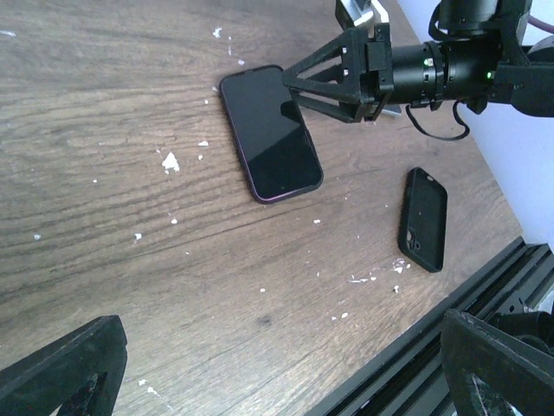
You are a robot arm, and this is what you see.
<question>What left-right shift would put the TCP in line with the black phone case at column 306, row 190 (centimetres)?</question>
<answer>Roughly 2.7 cm right.</answer>
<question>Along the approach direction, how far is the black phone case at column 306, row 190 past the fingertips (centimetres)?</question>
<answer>Something like 26.8 cm.</answer>
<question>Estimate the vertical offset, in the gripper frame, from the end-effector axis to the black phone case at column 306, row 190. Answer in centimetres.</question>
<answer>Shift 6.2 cm down.</answer>
